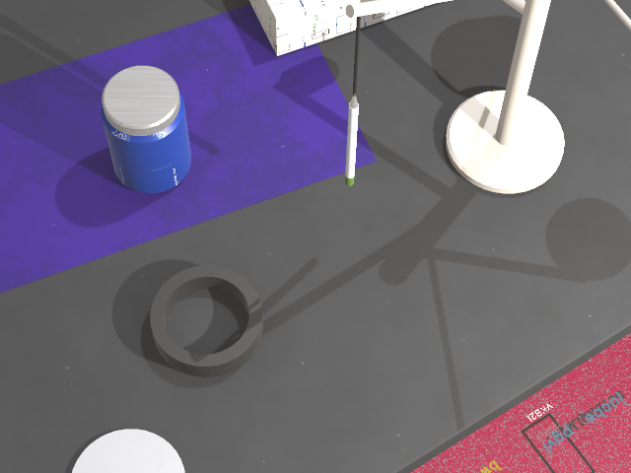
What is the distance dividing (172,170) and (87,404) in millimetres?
230

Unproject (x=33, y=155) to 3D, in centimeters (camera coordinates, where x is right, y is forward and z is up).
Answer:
(-27.2, 130.3, 7.8)

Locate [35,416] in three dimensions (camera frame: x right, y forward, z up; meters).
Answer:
(-0.244, 1.176, -0.156)

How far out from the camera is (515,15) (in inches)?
54.68

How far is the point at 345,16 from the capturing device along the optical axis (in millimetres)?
1350

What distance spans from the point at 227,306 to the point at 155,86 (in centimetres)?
20.9

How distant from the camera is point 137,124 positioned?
1.185 m

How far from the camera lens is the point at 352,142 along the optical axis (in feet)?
3.683

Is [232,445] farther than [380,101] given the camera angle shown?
No

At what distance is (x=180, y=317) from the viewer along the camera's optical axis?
122.2 centimetres

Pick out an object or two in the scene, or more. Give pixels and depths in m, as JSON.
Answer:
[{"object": "jar", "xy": [146, 129], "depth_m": 1.187}]

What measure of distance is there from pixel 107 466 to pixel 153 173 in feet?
0.893

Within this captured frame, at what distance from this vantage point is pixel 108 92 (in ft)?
3.943

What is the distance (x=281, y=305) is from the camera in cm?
122.9

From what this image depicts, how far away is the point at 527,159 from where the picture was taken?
1.289 m

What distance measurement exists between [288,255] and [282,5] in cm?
25.0

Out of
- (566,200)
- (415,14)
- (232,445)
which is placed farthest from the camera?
(415,14)

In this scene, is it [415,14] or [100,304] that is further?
[415,14]
